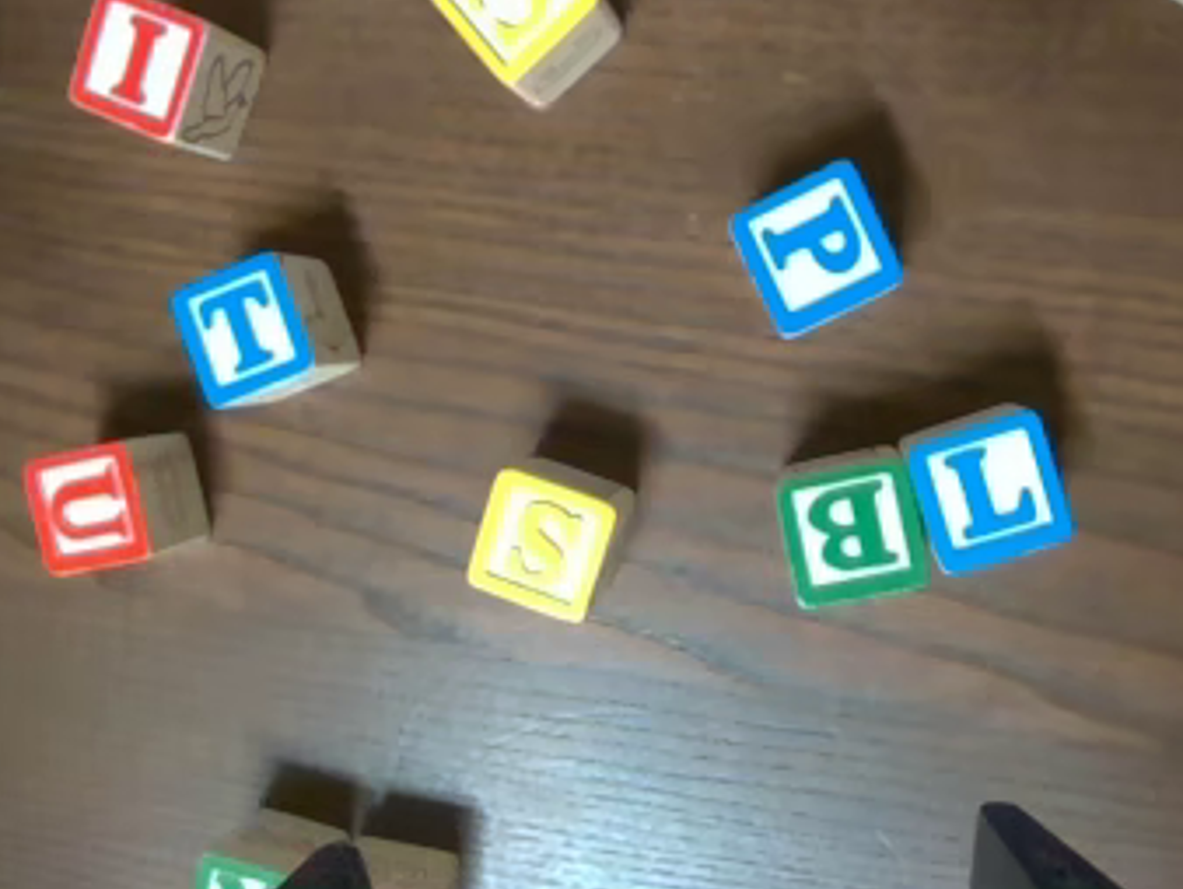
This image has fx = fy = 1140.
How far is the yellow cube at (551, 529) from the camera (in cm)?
26.7
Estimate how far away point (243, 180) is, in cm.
29.9
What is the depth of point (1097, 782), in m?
0.284
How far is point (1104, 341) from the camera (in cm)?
27.0
